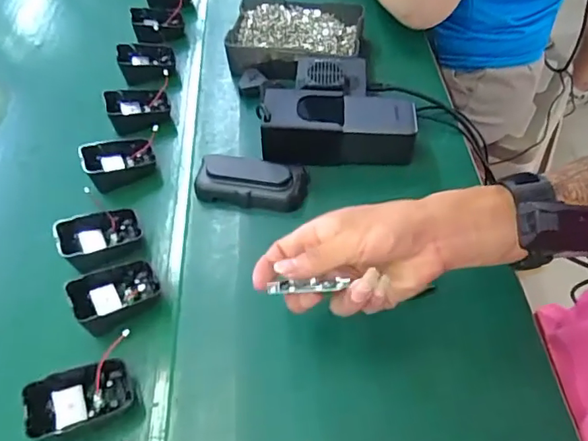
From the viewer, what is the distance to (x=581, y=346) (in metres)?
0.374

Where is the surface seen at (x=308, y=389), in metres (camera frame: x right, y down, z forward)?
(0.013, 0.134, 0.421)

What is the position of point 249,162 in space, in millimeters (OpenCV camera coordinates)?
(-44, -59, 517)

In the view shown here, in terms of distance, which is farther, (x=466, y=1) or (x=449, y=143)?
(x=466, y=1)

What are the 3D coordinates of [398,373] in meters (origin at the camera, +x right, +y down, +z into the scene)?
(0.086, 0.123, 0.421)

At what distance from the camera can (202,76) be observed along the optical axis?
2.023 ft

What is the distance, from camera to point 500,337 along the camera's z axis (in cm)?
40.9

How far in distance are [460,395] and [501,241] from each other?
4.97 inches

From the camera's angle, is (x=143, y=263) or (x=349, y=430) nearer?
(x=349, y=430)

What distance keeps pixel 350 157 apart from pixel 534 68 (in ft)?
1.357

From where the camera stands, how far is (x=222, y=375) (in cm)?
41.9

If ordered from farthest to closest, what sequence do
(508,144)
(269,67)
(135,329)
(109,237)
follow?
1. (508,144)
2. (269,67)
3. (109,237)
4. (135,329)

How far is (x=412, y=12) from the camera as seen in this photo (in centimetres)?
61.3

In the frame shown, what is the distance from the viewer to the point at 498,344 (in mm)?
408

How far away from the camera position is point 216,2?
0.721 meters

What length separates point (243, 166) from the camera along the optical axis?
0.511 metres

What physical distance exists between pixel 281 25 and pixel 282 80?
0.085 m

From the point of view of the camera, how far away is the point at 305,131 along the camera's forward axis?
502 millimetres

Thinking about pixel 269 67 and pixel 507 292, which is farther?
pixel 269 67

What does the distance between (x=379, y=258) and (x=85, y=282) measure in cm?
25.1

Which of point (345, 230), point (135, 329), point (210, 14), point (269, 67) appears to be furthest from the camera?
point (210, 14)

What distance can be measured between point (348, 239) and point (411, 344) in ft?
0.410

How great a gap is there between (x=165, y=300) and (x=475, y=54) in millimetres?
556
